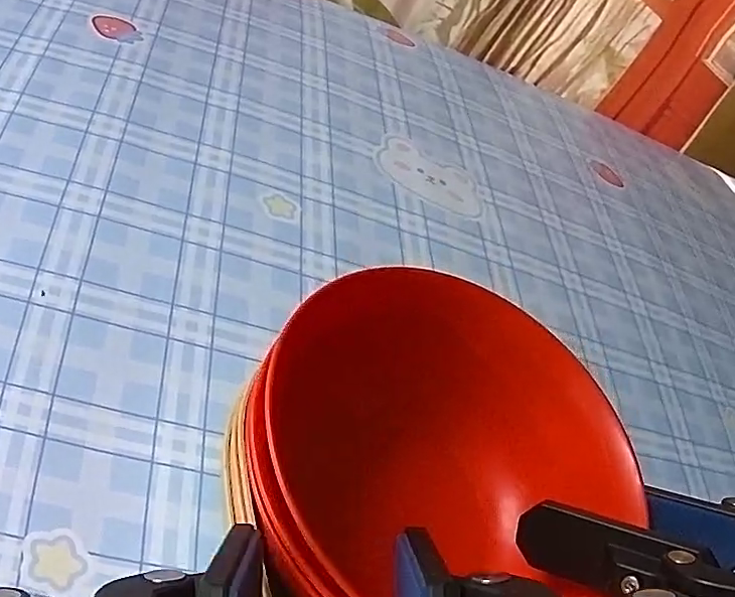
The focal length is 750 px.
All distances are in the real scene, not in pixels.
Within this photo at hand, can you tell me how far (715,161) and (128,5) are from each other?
0.554 m

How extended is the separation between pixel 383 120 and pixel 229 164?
0.115 metres

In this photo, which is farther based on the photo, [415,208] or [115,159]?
[415,208]

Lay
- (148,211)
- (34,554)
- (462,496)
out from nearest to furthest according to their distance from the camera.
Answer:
(34,554), (462,496), (148,211)

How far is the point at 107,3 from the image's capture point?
35.9 centimetres

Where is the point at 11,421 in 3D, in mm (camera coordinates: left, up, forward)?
(101, -34, 195)

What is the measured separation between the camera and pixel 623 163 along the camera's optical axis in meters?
0.529

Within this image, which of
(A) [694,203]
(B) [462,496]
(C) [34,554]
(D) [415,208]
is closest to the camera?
(C) [34,554]

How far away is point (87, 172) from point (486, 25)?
423mm

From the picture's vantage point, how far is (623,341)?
1.213 feet

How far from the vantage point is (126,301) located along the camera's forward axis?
9.54 inches

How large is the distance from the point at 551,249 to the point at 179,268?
211 millimetres

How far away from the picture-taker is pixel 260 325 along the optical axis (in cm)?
26.3

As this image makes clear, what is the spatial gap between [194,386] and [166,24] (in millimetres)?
224

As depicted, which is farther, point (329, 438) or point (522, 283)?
point (522, 283)

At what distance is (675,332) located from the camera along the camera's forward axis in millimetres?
402

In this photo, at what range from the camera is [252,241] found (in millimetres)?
290

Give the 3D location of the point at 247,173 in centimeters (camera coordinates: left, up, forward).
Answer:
(5.1, 5.4, 31.7)

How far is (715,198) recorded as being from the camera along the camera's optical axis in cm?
58.6

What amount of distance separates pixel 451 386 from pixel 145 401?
9.3 centimetres

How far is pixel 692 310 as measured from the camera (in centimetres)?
43.0

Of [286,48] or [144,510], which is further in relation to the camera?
[286,48]

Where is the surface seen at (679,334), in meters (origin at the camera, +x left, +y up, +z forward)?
(-0.178, -0.018, 0.403)
